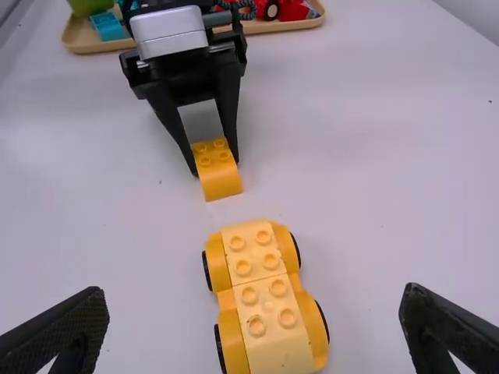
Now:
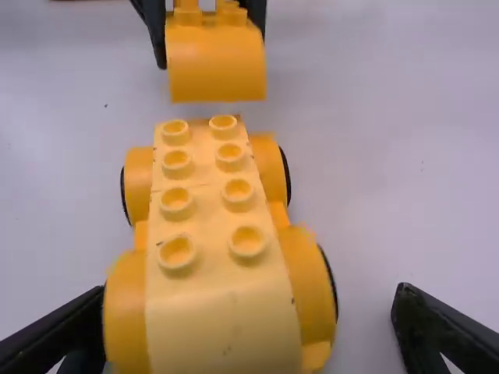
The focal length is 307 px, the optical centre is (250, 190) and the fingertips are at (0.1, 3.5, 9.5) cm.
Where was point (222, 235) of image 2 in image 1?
[274, 312]
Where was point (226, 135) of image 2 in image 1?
[265, 245]
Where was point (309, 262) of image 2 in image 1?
[314, 316]
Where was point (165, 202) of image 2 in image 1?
[244, 296]
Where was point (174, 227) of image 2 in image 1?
[250, 309]
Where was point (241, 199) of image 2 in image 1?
[281, 292]
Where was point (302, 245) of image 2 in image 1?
[310, 309]
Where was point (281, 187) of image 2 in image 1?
[295, 264]
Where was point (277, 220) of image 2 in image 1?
[296, 290]
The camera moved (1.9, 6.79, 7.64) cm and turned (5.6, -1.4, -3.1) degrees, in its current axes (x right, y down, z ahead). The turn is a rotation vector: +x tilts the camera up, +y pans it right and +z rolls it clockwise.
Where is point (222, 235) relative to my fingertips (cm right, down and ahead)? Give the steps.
Match in image 1: (274, 312)
Lens distortion: small
Corrected for the turn = (274, 312) rotated by (-5.6, 1.4, 3.1) degrees = (275, 350)
Parallax in y = 350 - 235 = 115 px
Pixels from centre = 350 - 190 = 160 px
Depth = (focal length · move down - pixels from centre · move ahead) / parallax = (307 · 6.79 - 160 · 7.64) / 115 = (2084.53 - 1222.4) / 115 = 862.13 / 115 = 7.5 cm
Right of the camera = (x - centre x) · depth / focal length = (222 - 250) · 7.5 / 307 = -0.7 cm
Down from the camera = (y - centre y) · depth / focal length = (235 - 190) · 7.5 / 307 = 1.1 cm
Offset = (right, down, depth) - fingertips = (-0.7, 1.1, 7.5) - (0.1, 3.5, 9.5) = (-0.8, -2.4, -2.0) cm
Would the fingertips close on that exact spot? no
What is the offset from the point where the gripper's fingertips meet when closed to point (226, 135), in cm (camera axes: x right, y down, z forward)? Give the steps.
Match in image 1: (265, 245)
Lens distortion: small
Corrected for the turn = (265, 245) rotated by (-5.6, 1.4, 3.1) degrees = (269, 278)
Parallax in y = 278 - 135 = 143 px
Pixels from centre = 278 - 190 = 88 px
Depth = (focal length · move down - pixels from centre · move ahead) / parallax = (307 · 6.79 - 88 · 7.64) / 143 = (2084.53 - 672.32) / 143 = 1412.21 / 143 = 9.9 cm
Right of the camera = (x - centre x) · depth / focal length = (226 - 250) · 9.9 / 307 = -0.8 cm
Down from the camera = (y - centre y) · depth / focal length = (135 - 190) · 9.9 / 307 = -1.8 cm
Offset = (right, down, depth) - fingertips = (-0.8, -1.8, 9.9) - (0.1, 3.5, 9.5) = (-0.9, -5.3, 0.4) cm
Would the fingertips close on that exact spot? no
